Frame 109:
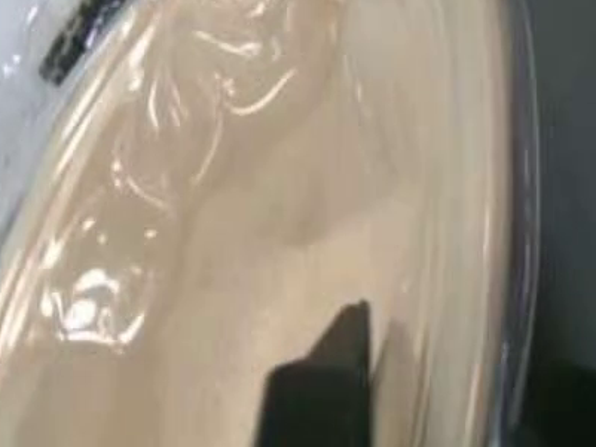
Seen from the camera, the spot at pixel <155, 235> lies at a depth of 211 millimetres.
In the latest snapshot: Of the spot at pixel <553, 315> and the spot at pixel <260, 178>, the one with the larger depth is the spot at pixel <260, 178>.
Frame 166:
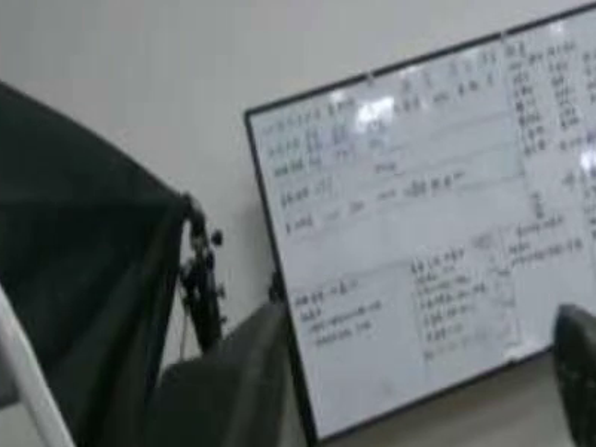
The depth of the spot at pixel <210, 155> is 2492 millimetres.
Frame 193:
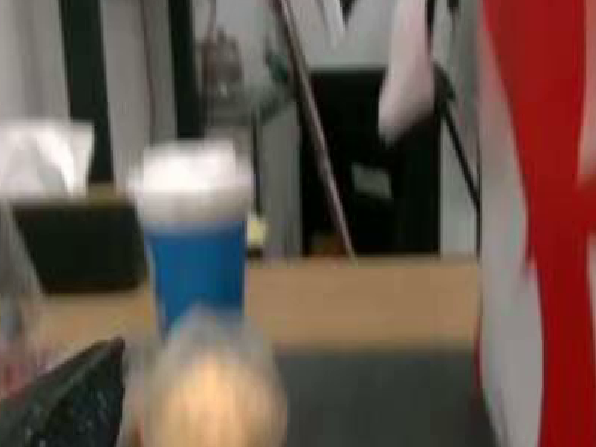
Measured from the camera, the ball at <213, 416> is 413 millimetres away.
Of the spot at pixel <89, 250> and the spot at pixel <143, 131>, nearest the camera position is the spot at pixel <89, 250>.
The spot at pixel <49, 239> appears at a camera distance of 763 millimetres.
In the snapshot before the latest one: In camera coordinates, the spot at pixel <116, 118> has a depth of 2484 millimetres.
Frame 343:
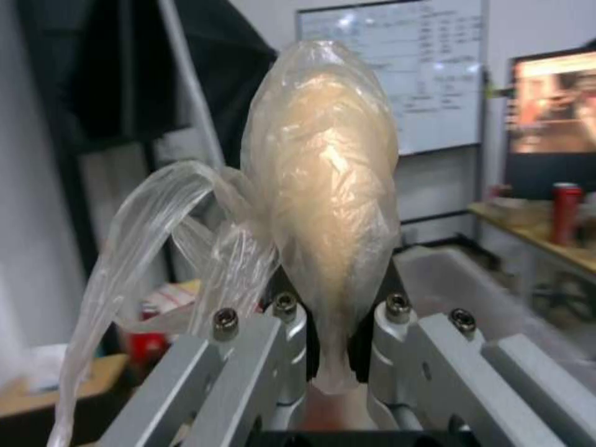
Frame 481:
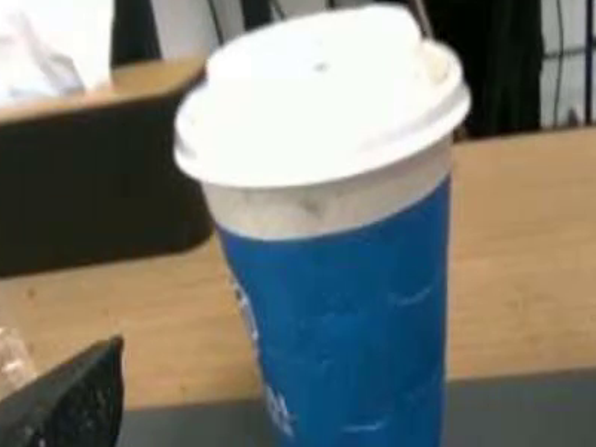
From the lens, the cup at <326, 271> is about 212 millimetres away.
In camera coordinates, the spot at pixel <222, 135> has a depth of 219 millimetres.
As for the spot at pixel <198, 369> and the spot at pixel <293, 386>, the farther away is the spot at pixel <198, 369>.
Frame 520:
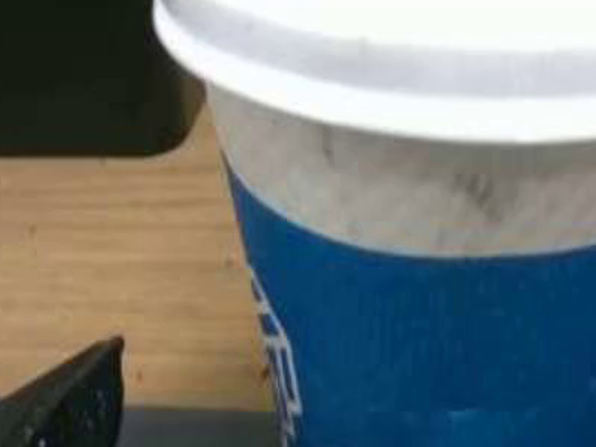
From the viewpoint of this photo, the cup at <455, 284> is 95 millimetres away.
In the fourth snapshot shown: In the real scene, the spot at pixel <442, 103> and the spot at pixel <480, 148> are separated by 483 millimetres, point to point.
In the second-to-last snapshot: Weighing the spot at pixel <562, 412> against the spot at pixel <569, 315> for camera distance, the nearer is the spot at pixel <562, 412>.
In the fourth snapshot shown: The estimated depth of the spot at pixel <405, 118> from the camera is 2337 millimetres.
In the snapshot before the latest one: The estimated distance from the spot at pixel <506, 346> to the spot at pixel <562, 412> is 47 millimetres.
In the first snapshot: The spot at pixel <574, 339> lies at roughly 166 millimetres from the camera.
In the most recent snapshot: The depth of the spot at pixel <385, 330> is 102 millimetres.
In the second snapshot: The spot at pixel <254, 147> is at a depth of 2401 millimetres.
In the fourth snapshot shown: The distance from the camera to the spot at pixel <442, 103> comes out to 2340 millimetres.
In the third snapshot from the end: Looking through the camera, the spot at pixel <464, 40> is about 2241 millimetres away.
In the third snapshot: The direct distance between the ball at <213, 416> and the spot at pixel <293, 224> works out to 2448 millimetres.
